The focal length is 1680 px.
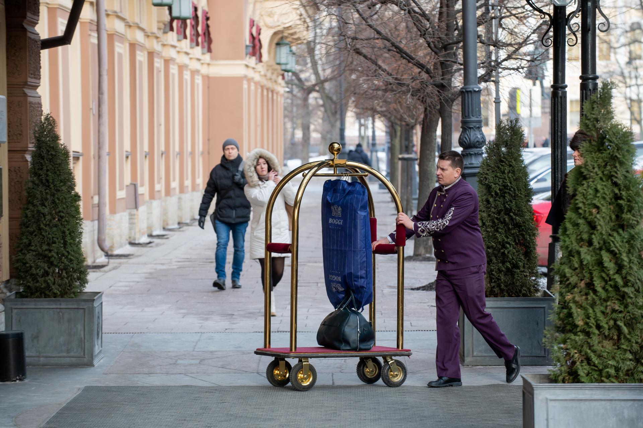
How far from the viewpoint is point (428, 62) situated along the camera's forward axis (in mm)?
23831

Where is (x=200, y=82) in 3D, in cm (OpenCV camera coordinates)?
(-335, -363, 4638)

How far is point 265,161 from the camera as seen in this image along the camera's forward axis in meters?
17.5

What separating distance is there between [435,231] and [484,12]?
1022 cm

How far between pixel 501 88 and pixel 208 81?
26.9 metres

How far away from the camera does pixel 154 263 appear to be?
25.8 m

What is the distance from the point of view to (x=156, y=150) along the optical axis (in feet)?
116

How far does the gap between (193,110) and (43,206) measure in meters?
31.6

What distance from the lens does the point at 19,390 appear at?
11595mm

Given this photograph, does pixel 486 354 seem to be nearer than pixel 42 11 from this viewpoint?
Yes

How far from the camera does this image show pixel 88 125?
25818 mm

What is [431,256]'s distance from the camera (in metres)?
27.0

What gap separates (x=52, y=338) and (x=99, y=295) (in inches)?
20.7

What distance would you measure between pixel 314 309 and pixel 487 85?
26.8 feet

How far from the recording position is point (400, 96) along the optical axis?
26.1 metres

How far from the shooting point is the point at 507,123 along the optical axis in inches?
516

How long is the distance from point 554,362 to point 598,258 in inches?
22.1

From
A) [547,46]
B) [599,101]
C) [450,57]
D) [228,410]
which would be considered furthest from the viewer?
[450,57]

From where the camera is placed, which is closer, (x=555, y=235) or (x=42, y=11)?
(x=555, y=235)

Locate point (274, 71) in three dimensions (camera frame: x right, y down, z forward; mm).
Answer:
(-2024, -6066, 71741)

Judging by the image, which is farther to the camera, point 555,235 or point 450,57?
point 450,57

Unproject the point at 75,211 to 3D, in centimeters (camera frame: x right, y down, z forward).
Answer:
(-190, -2, 1294)

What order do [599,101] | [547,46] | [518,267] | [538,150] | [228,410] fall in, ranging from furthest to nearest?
[538,150] → [547,46] → [518,267] → [228,410] → [599,101]
